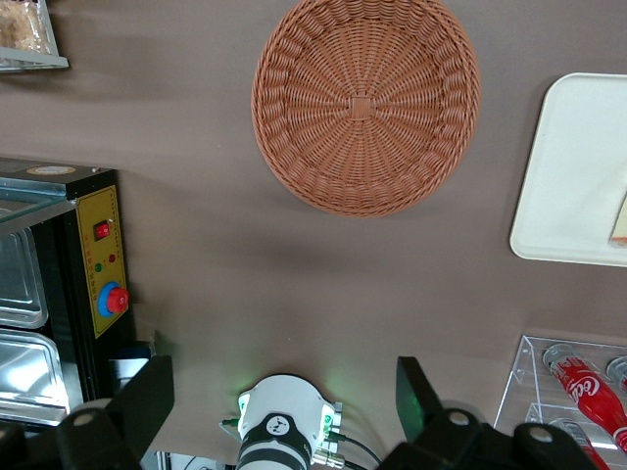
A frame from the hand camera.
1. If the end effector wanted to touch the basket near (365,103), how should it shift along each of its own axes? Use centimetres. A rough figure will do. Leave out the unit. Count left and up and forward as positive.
[-8, 18, 40]
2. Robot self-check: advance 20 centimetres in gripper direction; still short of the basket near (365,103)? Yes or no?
yes
